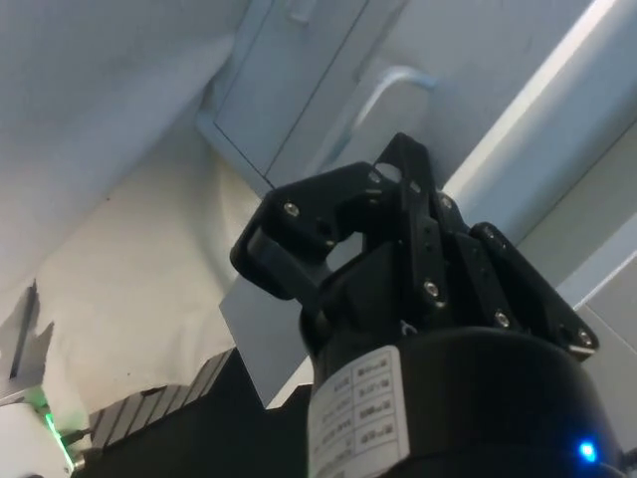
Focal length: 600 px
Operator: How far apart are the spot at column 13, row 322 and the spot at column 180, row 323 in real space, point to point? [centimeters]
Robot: That's roughly 28.2 cm.
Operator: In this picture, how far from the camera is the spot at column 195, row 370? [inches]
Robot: Close to 39.1 in.
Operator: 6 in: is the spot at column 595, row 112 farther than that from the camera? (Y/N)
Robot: Y
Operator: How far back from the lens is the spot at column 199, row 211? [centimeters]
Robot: 68.4 cm or so.
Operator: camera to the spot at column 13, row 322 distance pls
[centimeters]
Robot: I'd say 60.7 cm.
